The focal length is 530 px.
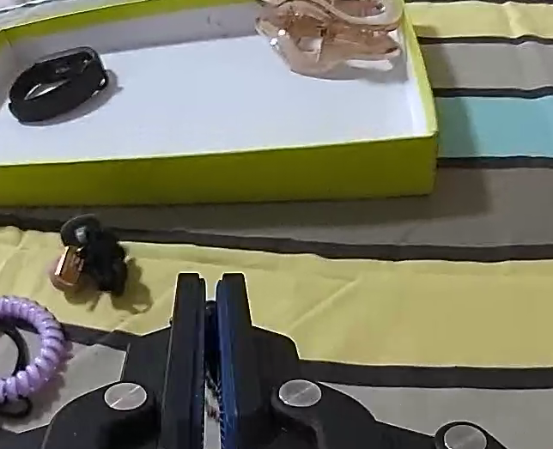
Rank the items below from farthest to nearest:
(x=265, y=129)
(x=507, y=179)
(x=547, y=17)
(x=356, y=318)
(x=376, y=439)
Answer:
(x=547, y=17), (x=265, y=129), (x=507, y=179), (x=356, y=318), (x=376, y=439)

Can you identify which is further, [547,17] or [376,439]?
[547,17]

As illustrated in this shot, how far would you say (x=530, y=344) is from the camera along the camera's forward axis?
0.557ft

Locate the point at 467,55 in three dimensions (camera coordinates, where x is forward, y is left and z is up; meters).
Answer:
(0.280, -0.113, 0.093)

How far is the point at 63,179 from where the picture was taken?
22.6cm

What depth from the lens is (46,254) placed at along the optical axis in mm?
228

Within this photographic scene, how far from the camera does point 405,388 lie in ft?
0.553

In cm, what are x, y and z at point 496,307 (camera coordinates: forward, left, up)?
(18.1, -8.1, -3.2)

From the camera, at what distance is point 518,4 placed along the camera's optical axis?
0.308 metres

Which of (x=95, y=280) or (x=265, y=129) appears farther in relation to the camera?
(x=265, y=129)

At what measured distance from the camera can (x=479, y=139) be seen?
236 mm

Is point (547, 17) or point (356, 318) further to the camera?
point (547, 17)

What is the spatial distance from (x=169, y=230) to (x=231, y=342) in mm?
139

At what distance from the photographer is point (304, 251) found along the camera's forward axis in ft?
0.694

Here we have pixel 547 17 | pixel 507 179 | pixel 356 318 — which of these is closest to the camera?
pixel 356 318

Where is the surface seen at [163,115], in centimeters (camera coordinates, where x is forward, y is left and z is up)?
(27.9, 6.1, 5.9)

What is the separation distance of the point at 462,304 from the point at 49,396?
0.515 feet

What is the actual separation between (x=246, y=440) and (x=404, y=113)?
211 mm

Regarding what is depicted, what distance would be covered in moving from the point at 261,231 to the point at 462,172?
0.304ft

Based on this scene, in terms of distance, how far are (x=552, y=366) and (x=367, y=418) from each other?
12.1cm

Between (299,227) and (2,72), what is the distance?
10.12 inches

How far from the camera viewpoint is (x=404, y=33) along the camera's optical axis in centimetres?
26.7

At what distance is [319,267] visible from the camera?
0.206 meters
